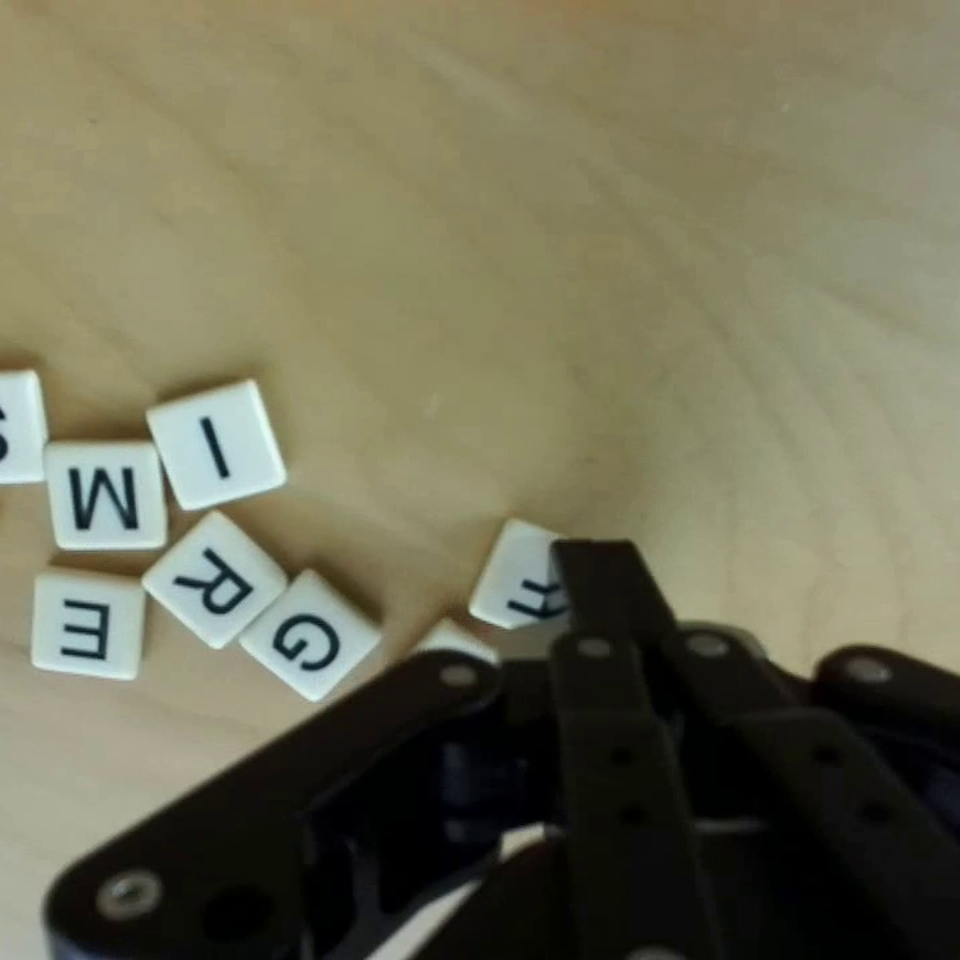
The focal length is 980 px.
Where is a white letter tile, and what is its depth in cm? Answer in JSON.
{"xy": [514, 588], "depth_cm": 17.2}
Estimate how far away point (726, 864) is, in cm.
9.1
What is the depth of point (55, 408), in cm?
16.4
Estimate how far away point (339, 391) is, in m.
0.164
